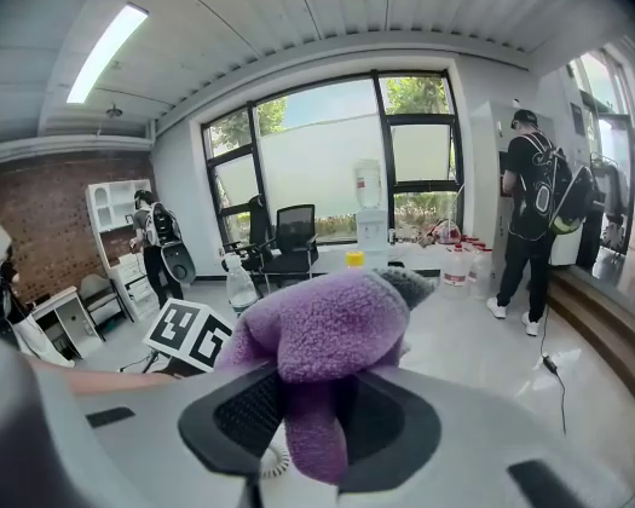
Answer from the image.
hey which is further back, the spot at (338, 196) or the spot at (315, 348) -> the spot at (338, 196)
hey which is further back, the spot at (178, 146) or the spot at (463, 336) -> the spot at (178, 146)
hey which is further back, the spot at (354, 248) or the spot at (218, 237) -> the spot at (218, 237)
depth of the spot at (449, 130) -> ~1.80m
